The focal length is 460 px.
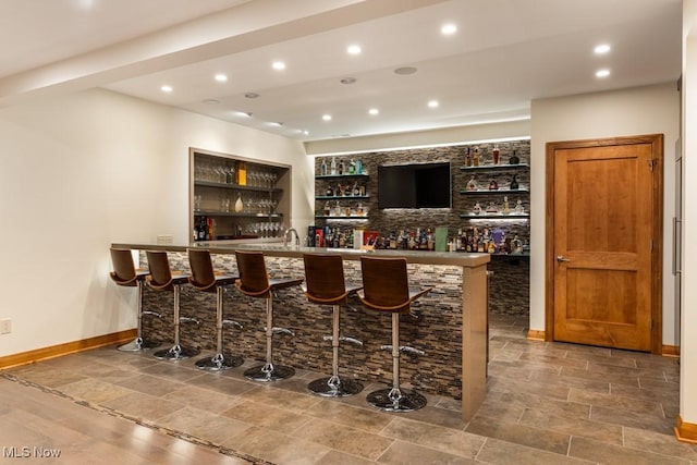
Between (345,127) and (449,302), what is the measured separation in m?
4.20

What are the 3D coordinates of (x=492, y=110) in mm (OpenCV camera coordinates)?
(1862, -1574, 5879)

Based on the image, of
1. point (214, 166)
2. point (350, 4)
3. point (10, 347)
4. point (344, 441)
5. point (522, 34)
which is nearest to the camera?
point (350, 4)

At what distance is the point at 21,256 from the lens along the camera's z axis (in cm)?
430

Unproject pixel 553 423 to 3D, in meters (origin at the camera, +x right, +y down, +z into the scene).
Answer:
(1.39, 1.29, 3.10)

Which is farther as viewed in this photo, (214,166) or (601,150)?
(214,166)

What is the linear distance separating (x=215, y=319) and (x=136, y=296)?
129 cm

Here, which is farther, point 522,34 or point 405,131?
point 405,131

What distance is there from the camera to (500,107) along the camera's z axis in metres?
5.71

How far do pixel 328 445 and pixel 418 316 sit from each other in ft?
4.05

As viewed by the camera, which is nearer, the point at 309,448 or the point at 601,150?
the point at 309,448

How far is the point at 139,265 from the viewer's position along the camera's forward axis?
5.33 m

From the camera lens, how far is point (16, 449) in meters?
2.69

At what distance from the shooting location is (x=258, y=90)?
5.02 m

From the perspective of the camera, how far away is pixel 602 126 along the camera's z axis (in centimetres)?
494

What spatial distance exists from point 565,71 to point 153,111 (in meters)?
4.57

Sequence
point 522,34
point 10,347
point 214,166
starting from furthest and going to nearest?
point 214,166 → point 10,347 → point 522,34

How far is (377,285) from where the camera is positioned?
10.5 ft

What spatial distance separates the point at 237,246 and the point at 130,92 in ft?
7.29

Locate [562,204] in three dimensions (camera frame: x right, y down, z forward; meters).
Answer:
(2.41, -0.32, 5.14)

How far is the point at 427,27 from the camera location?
11.0ft

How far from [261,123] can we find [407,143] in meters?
2.31

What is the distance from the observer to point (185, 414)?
320cm
